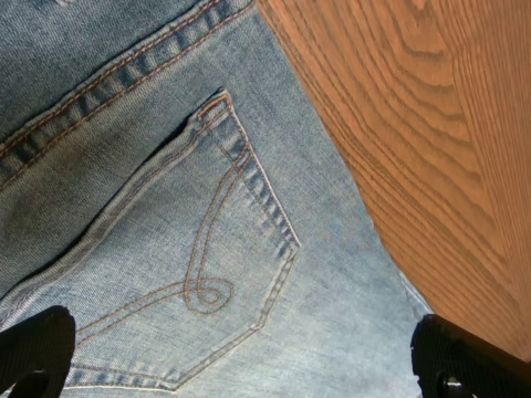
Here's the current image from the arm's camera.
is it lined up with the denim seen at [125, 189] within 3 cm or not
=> No
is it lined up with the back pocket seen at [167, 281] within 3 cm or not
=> No
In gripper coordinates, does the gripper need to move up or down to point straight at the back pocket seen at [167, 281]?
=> It's down.
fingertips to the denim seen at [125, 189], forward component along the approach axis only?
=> Looks like 74 mm.
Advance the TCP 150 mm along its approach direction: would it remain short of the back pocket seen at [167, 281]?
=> No
